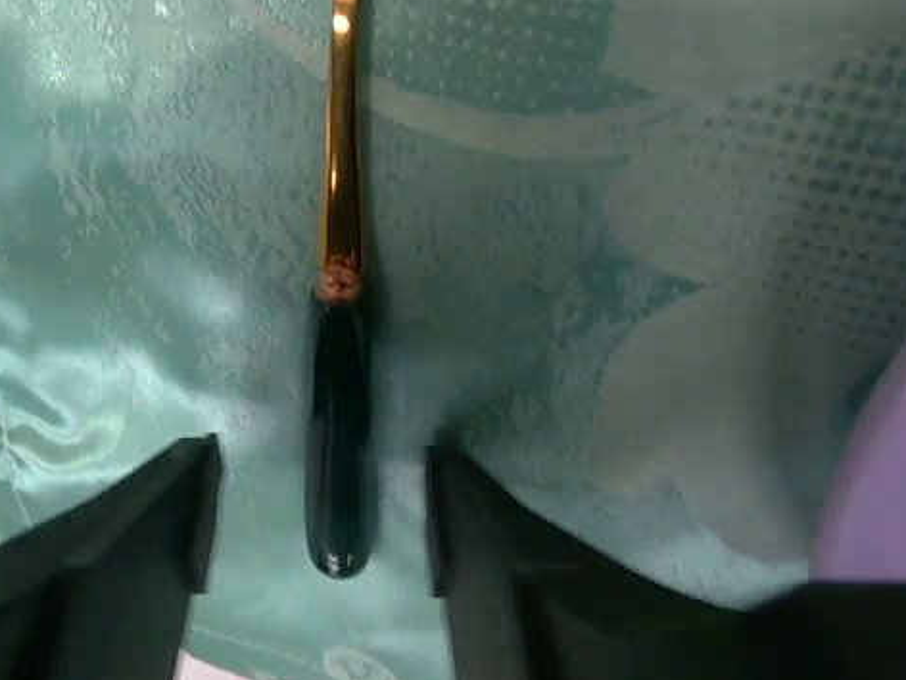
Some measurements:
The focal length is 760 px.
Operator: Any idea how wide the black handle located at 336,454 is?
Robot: 12 millimetres
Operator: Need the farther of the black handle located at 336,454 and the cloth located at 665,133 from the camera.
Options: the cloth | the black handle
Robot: the black handle
